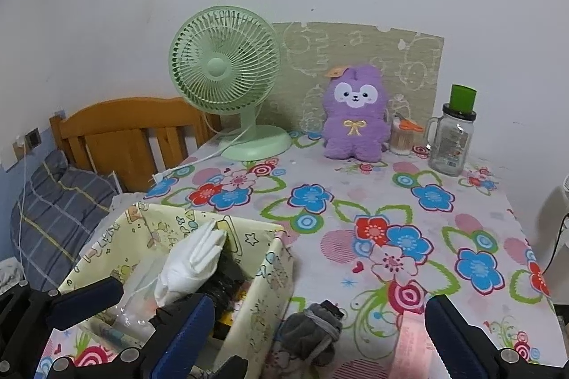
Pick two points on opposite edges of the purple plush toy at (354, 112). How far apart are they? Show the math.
Real span ~ 12.2 cm
Endpoints: (325, 112), (384, 113)
Span in the image = sqrt((384 - 325)**2 + (113 - 112)**2) = 59 px
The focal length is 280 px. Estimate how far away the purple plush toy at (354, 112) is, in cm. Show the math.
Depth = focal length * real span / span in the image = 280 * 12.2 / 59 = 57.9 cm
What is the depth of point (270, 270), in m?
0.219
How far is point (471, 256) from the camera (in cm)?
35.4
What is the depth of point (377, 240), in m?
0.379
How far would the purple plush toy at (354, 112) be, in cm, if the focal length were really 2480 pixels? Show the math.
Depth = focal length * real span / span in the image = 2480 * 12.2 / 59 = 512.8 cm
